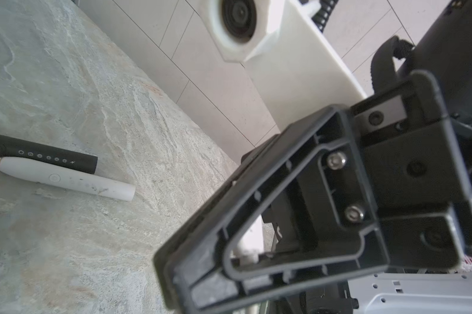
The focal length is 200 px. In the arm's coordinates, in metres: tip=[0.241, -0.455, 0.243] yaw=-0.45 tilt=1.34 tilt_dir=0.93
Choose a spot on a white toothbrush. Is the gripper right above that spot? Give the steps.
White toothbrush: at (24, 169)
Spot straight below the gripper: below the image
Gap right in the image ≈ -0.173 m
Gap up in the image ≈ 0.135 m
Image right, in the arm's axes = (cos(yaw), sin(yaw)) = (cos(-0.45), sin(-0.45)) = (0.900, -0.435)
Image up, in the arm's axes = (-sin(yaw), cos(yaw)) = (0.435, 0.900)
Move = gap right · image right + gap up · image up = -0.173 · (0.900, -0.435) + 0.135 · (0.435, 0.900) = (-0.097, 0.197) m
Target = tip + move = (0.241, -0.455) + (-0.097, 0.197) = (0.144, -0.258) m
Distance to move = √((-0.097)² + 0.197²) = 0.220 m
Lined up (within 0.02 m)? 0.220 ≥ 0.02, so no
